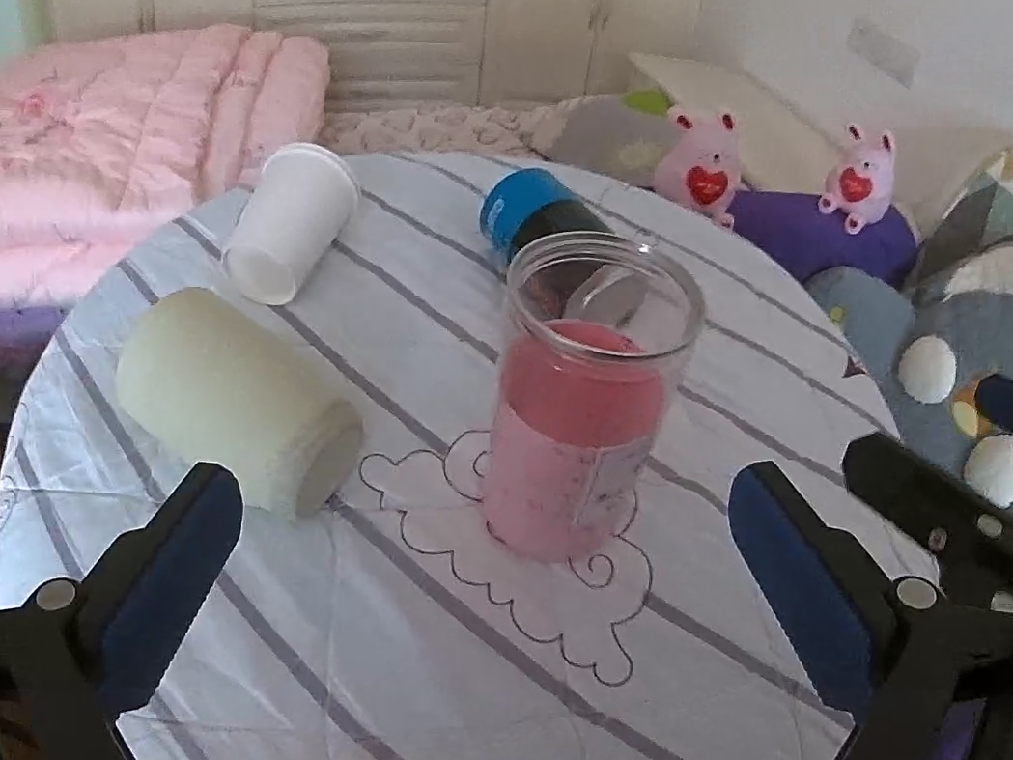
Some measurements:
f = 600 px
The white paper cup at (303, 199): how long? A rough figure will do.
110 millimetres

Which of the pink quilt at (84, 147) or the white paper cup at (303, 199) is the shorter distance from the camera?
The white paper cup

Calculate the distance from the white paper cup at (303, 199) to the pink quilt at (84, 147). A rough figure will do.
770 millimetres

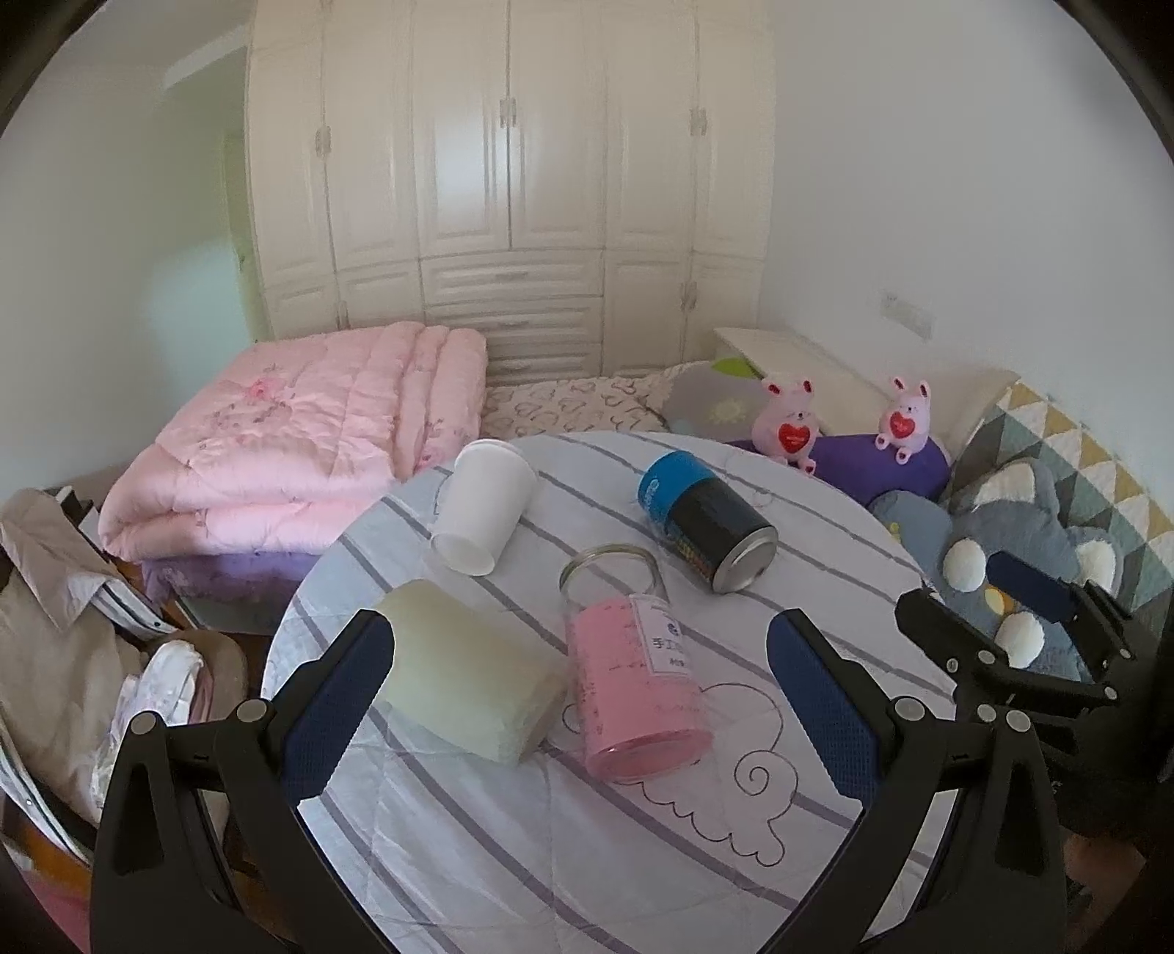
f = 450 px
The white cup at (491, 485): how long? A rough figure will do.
108 millimetres

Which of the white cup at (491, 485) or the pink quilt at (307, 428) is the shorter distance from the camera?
The white cup

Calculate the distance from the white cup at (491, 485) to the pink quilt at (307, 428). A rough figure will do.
737 millimetres

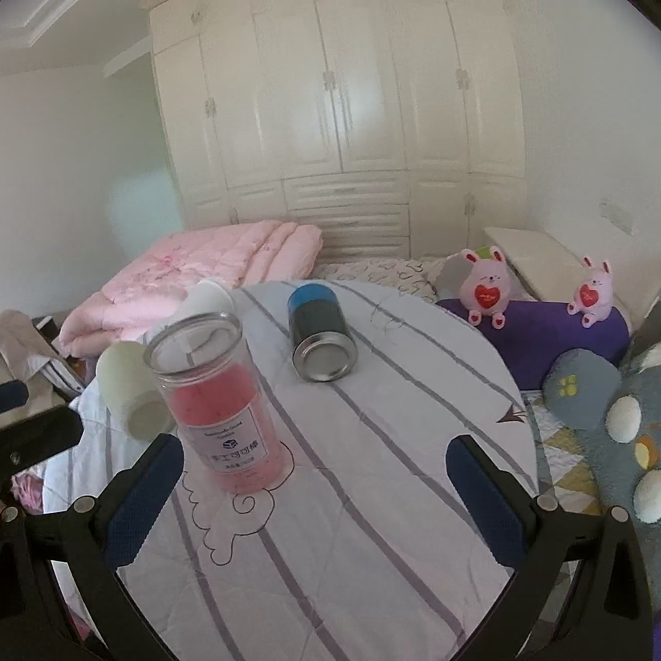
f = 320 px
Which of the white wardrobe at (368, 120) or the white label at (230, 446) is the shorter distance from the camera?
The white label

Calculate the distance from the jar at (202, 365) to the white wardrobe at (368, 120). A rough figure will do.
1933 millimetres

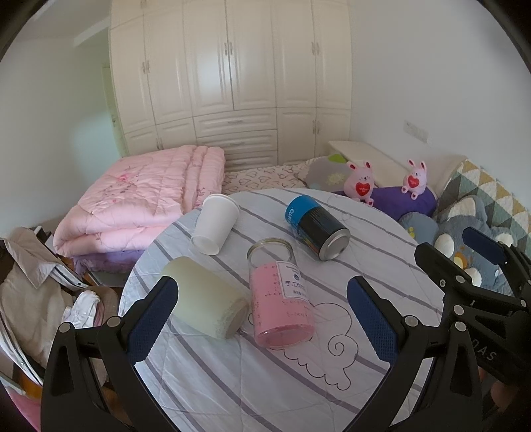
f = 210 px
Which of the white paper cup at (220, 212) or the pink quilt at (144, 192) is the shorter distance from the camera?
The white paper cup

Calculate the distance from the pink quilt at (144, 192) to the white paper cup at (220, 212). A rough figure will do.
759 millimetres

